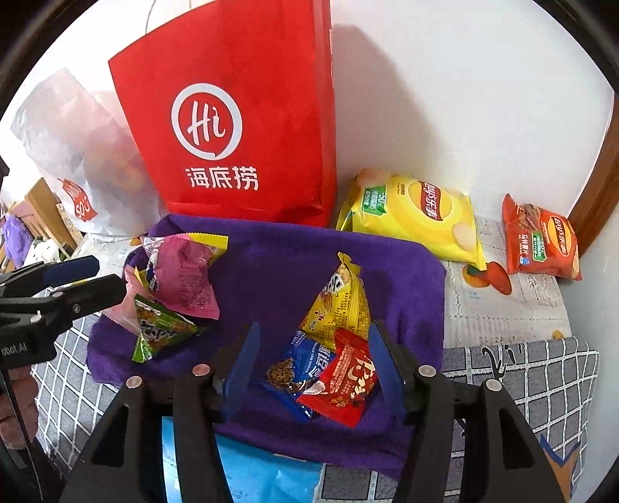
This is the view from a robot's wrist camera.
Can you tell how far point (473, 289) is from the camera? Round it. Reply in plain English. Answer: It's roughly 23 centimetres from the lens.
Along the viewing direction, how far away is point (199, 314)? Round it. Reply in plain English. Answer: About 20 centimetres.
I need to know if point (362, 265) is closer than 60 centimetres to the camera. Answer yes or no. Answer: yes
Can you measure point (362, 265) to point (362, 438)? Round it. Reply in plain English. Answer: Approximately 17 centimetres.
